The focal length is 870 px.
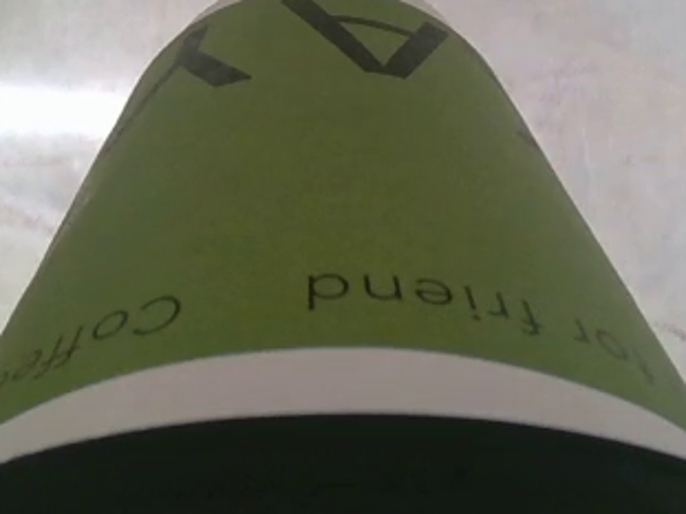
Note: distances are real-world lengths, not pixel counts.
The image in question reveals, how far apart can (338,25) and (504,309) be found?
0.06m

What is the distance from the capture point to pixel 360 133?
88 mm

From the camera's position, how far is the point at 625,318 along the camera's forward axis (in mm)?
82

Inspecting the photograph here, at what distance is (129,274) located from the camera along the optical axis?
7.5 centimetres

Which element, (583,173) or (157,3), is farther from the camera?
(583,173)

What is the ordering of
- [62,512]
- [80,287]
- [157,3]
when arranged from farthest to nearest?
[157,3] → [80,287] → [62,512]

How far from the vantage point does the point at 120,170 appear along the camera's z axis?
9.7cm

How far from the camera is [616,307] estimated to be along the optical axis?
0.270ft

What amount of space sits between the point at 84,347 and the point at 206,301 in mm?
10

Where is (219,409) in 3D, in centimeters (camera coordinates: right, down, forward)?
(-0.8, 1.0, 5.9)

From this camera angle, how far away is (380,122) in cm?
9.1

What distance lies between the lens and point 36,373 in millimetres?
69

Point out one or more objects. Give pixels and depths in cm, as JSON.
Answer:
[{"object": "takeout coffee", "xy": [349, 274], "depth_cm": 7.0}]

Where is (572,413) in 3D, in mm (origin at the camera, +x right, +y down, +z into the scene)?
(16, 11, 63)

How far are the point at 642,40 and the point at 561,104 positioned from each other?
0.084ft

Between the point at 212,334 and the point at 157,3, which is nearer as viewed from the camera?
the point at 212,334

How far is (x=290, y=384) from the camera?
0.197ft
